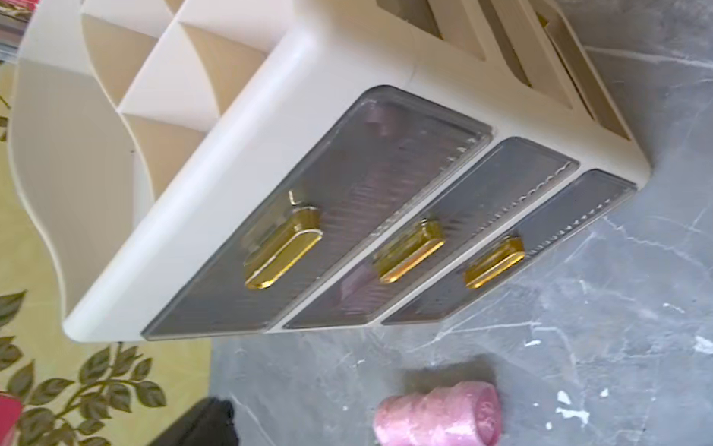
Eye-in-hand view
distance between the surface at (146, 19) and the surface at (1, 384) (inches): 20.9
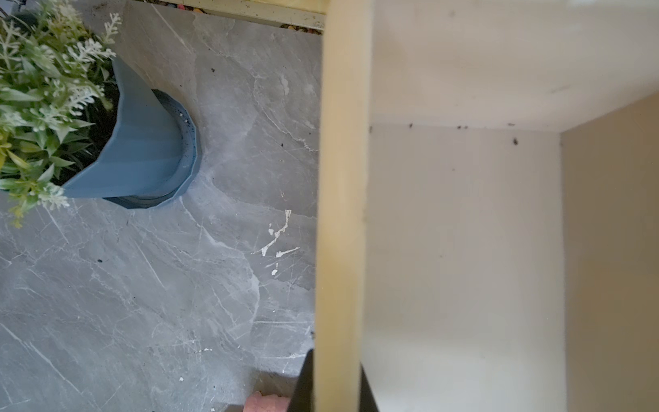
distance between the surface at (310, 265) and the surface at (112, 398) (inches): 10.7
